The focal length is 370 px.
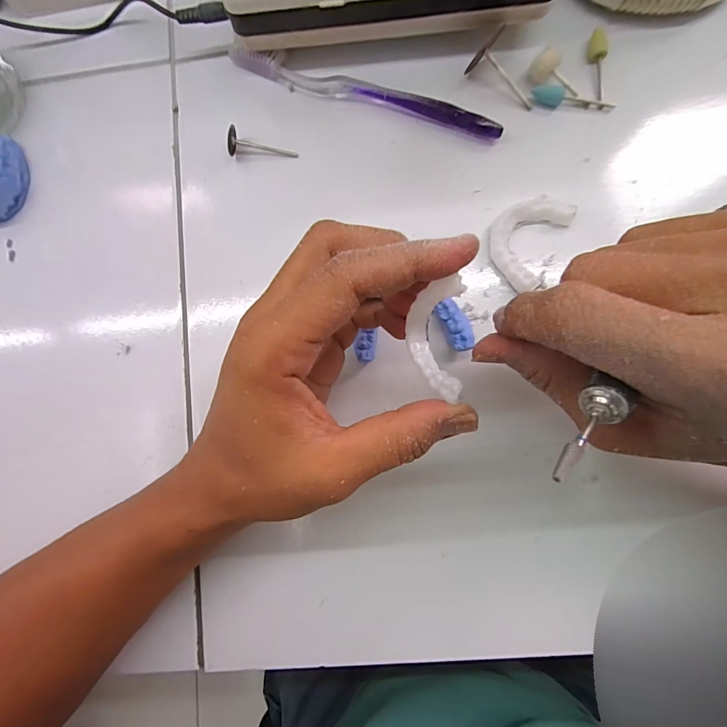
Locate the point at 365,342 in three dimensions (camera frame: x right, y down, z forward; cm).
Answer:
(0.1, -1.2, 21.9)

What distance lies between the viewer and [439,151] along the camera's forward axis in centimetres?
24.3

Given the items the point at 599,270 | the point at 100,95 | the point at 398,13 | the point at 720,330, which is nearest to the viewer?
the point at 720,330

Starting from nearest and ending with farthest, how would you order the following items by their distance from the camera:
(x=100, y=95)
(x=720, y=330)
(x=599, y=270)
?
(x=720, y=330), (x=599, y=270), (x=100, y=95)

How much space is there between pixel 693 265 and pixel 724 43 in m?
0.237

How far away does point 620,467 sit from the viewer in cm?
20.5

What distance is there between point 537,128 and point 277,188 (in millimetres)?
171

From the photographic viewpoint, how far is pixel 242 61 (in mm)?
253

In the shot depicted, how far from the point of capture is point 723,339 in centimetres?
10.4

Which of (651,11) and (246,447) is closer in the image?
(246,447)

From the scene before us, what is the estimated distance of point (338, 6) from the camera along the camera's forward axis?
0.216 m

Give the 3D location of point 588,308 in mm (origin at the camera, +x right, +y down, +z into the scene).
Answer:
(70, -17, 116)

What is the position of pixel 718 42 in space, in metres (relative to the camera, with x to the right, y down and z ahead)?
(0.221, -0.200, 0.233)

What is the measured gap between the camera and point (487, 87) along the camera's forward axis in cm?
24.4

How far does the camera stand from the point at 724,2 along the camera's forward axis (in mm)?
232

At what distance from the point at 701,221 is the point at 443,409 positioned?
11.9 centimetres

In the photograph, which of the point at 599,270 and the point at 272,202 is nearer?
the point at 599,270

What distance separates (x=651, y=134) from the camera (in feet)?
0.753

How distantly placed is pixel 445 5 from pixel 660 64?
14.1cm

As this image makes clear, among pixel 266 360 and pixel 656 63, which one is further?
pixel 656 63

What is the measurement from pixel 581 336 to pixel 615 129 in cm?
20.0

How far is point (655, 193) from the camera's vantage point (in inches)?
8.83
